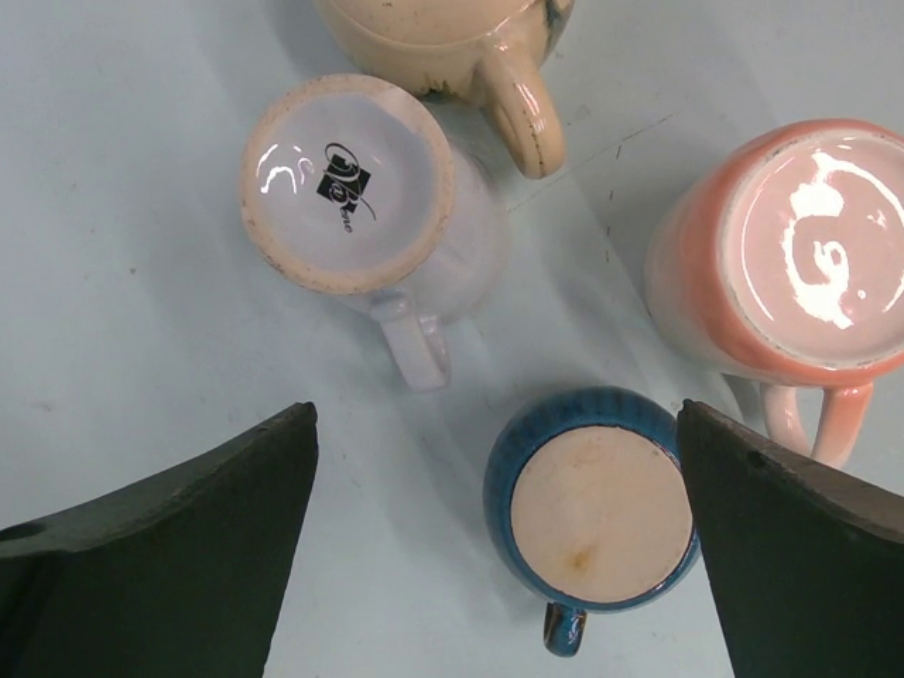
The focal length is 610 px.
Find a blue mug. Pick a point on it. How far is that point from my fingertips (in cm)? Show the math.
Where the fingertips would meet: pixel (497, 418), depth ≈ 14.9 cm
Blue mug: pixel (585, 490), depth ≈ 21.0 cm
Ahead = object depth - fingertip depth = 21.0 - 14.9 = 6.1 cm
Right of the fingertips ≈ 3.0 cm
Down from the fingertips ≈ 3.3 cm
Total distance = √(ahead² + right² + down²) = √(6.1² + 3.0² + 3.3²) = 7.6 cm
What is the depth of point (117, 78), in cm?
28.1
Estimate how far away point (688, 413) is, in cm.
14.2
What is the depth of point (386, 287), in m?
0.180
